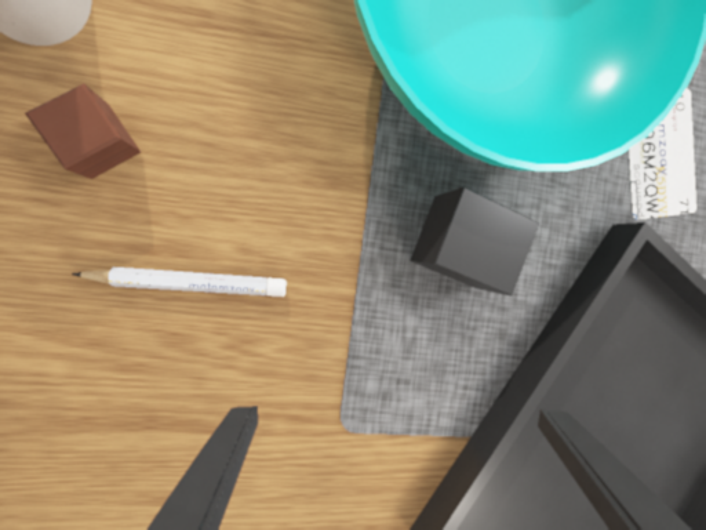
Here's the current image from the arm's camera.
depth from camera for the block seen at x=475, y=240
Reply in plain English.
From the lens, the block seen at x=475, y=240 is about 19.4 cm away.

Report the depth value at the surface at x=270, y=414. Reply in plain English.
From the viewpoint of this photo, the surface at x=270, y=414 is 21.7 cm away.

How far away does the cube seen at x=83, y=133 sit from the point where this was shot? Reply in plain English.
From the viewpoint of this photo, the cube seen at x=83, y=133 is 16.6 cm away.

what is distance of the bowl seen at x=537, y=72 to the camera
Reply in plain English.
Judging by eye, the bowl seen at x=537, y=72 is 23.3 cm from the camera.

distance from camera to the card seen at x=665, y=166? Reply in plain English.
From the lens, the card seen at x=665, y=166 is about 25.9 cm away.

